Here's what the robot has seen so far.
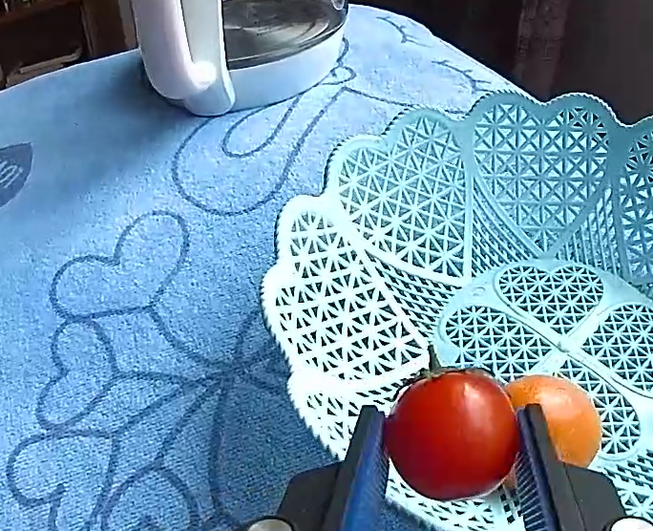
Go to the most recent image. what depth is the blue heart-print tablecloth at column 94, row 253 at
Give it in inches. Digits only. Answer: 11.0
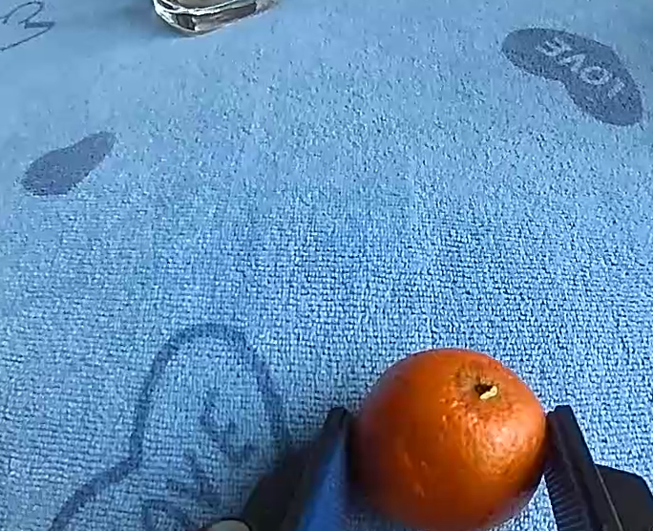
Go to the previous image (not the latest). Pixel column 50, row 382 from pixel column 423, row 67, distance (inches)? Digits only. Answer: 12.3
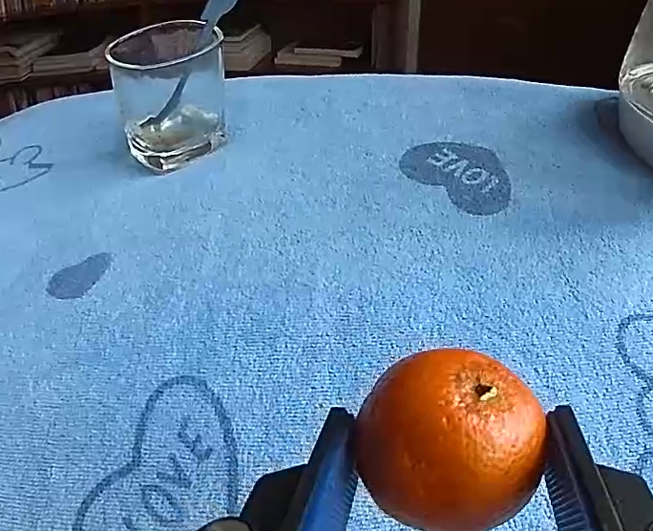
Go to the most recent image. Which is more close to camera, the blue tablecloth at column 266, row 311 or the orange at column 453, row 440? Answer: orange
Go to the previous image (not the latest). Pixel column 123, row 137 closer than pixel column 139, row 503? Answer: no
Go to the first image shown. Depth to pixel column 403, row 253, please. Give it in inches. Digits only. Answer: 9.6
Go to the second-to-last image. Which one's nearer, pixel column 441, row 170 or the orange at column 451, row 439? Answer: orange at column 451, row 439
